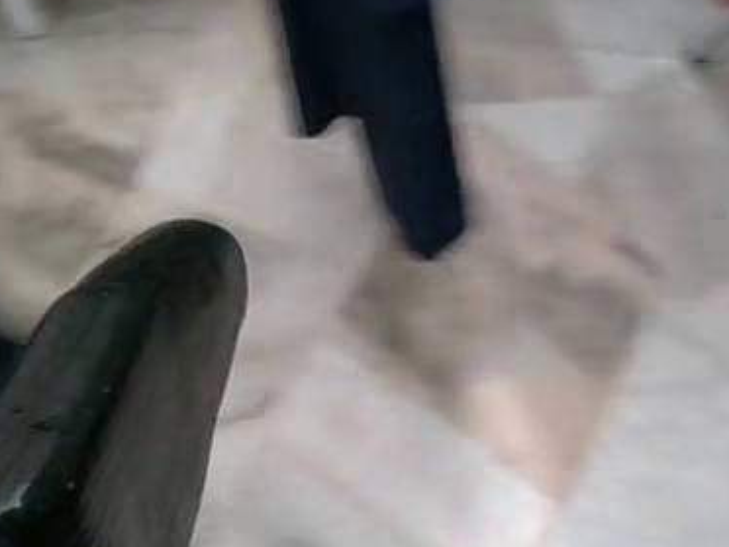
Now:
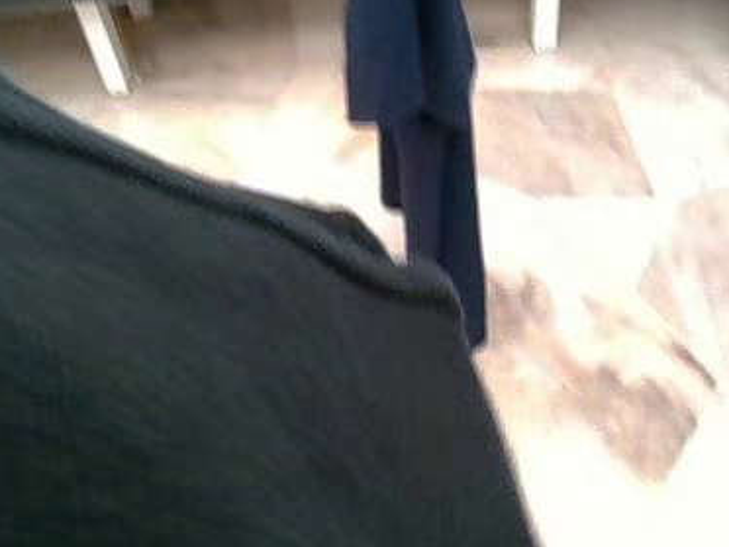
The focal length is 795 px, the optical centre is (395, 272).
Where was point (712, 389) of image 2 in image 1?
[655, 282]
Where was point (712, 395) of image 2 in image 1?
[655, 288]
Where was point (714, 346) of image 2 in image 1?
[656, 240]
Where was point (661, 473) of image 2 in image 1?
[612, 369]
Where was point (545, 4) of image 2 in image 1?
out of view
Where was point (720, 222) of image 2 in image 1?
[660, 115]
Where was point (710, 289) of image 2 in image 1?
[652, 181]
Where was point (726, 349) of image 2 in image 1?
[670, 240]
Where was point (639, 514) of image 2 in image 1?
[592, 411]
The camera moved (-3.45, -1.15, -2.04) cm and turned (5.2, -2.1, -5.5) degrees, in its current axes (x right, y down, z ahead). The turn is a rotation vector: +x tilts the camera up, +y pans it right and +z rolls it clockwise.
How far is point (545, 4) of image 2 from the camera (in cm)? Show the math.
Same point in image 1: out of view, so can't triangulate
Depth by eye ≈ 122.0 cm
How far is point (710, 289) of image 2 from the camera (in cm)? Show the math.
Same point in image 1: (652, 181)
Lens distortion: small
With the camera's turn undone = (652, 181) rotated by (-5.2, 2.1, 5.5) degrees = (687, 279)
Parallax in x = 687 - 710 = -23 px
Pixels from centre = 687 - 395 = 292 px
Depth = (focal length * move right - pixels from centre * move ahead) / parallax = (795 * (-3.45) - 292 * (-2.04)) / (-23) = (-2742.75 - (-595.68)) / (-23) = -2147.07 / (-23) = 93.4 cm
